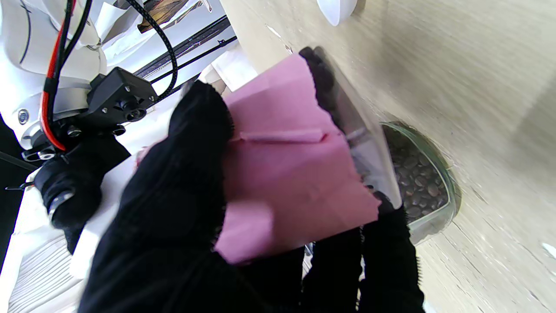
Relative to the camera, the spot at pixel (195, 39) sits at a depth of 110.6 in.
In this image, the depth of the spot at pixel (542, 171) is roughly 4.7 in.
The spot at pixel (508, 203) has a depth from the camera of 5.9 in.
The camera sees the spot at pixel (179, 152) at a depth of 2.5 in.
